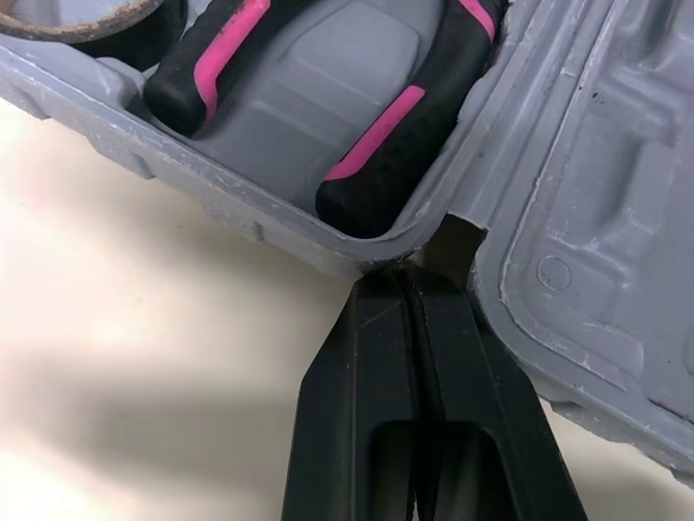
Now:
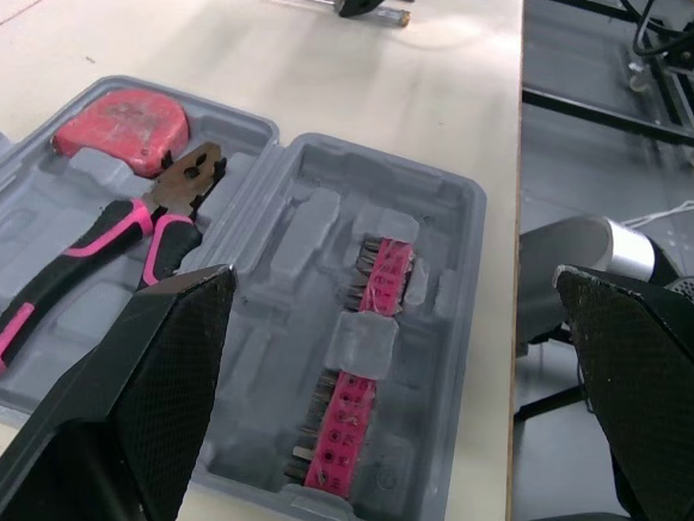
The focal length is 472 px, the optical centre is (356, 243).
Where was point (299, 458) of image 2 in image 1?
out of view
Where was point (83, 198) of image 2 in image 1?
out of view
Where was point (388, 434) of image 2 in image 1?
out of view
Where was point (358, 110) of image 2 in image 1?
out of view
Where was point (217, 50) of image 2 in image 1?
out of view
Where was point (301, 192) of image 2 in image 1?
out of view
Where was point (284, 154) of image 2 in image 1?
out of view
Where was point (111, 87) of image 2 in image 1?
out of view
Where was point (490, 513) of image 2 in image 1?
out of view
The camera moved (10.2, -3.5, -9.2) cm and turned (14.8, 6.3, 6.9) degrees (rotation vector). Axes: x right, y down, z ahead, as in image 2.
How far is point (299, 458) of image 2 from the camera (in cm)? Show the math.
Same point in image 1: out of view, so can't triangulate
Estimated depth ~ 18.3 cm
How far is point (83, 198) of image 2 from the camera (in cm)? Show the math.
Same point in image 1: out of view, so can't triangulate
Estimated depth ~ 25.1 cm
